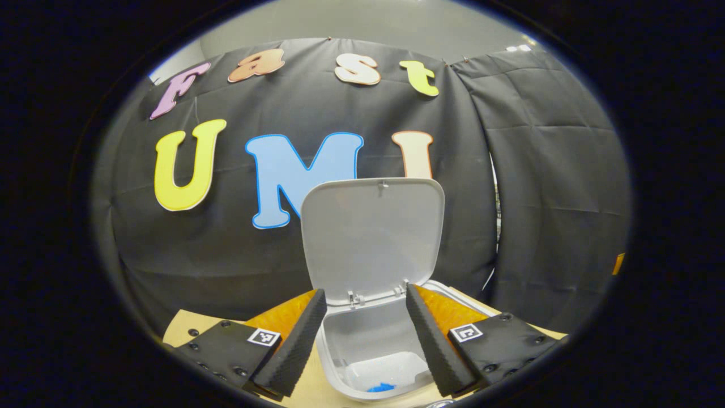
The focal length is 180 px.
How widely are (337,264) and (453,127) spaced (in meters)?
0.903

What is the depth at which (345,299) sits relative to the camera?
0.842 ft

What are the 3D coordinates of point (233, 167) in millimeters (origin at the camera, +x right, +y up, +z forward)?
(-426, 151, 480)

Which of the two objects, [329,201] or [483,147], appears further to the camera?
[483,147]

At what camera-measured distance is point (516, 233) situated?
62.2 cm

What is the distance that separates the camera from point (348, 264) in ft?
0.796

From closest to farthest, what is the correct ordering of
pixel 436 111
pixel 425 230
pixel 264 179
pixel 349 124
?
pixel 425 230
pixel 264 179
pixel 349 124
pixel 436 111

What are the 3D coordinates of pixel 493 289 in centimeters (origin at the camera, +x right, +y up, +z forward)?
(69.9, -49.4, 68.4)

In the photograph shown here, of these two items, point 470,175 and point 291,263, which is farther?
point 470,175

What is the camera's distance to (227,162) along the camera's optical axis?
0.470 metres

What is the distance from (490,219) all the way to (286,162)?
100.9 centimetres

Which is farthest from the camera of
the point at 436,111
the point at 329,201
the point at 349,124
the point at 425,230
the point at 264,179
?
the point at 436,111

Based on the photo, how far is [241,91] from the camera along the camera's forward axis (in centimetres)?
44.8

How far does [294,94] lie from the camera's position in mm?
525

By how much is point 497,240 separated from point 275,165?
1.168 m

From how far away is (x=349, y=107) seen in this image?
0.600 meters

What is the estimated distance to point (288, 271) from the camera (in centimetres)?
55.8

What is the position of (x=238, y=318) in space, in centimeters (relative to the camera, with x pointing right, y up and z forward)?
(-50.9, -51.9, 48.1)

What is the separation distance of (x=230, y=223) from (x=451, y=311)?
63.4 centimetres

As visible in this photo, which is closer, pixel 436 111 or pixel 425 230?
pixel 425 230

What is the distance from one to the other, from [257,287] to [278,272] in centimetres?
11.6

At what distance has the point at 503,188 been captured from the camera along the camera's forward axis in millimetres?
701

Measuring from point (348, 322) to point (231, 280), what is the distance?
0.511m
